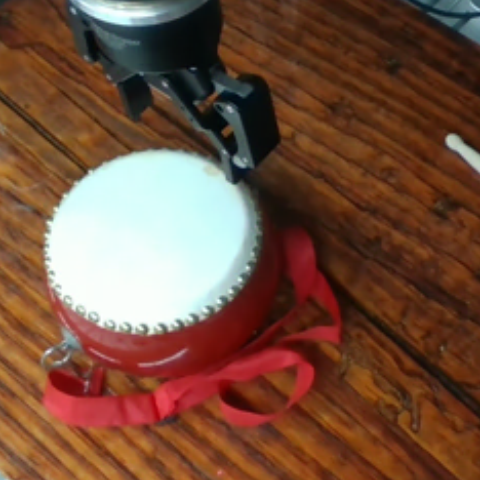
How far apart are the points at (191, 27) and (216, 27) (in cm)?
2.5
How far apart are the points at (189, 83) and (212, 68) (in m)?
0.016
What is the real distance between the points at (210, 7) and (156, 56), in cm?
4.0
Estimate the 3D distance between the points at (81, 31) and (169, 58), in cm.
10.7
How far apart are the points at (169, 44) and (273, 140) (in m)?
0.098
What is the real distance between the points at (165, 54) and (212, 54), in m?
0.034
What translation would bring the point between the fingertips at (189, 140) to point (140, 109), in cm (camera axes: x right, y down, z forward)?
-3.6, -2.2, 1.0
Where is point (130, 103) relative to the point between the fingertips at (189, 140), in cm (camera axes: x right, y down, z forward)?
-4.0, -2.5, -0.4
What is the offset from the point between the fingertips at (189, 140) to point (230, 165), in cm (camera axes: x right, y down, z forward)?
3.4, 2.0, -4.0
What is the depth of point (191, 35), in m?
0.523
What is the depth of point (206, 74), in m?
0.555
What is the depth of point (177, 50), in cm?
52.4
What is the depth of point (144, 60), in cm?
52.4
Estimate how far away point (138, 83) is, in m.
0.643
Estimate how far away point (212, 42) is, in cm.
54.2
